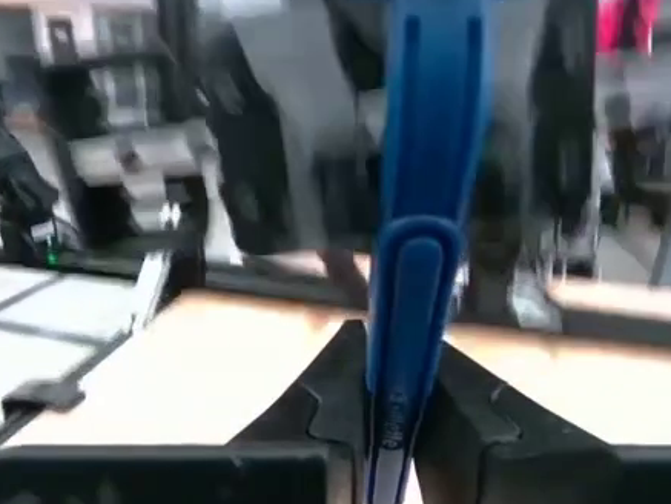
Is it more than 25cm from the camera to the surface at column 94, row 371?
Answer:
Yes.
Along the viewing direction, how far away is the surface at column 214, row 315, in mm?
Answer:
About 561mm.
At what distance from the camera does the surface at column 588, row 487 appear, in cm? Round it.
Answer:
About 4cm.
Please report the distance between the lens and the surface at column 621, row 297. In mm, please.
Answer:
About 656mm.
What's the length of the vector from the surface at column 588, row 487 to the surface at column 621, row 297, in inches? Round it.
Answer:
About 28in.
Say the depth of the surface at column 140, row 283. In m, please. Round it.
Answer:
About 0.54m.
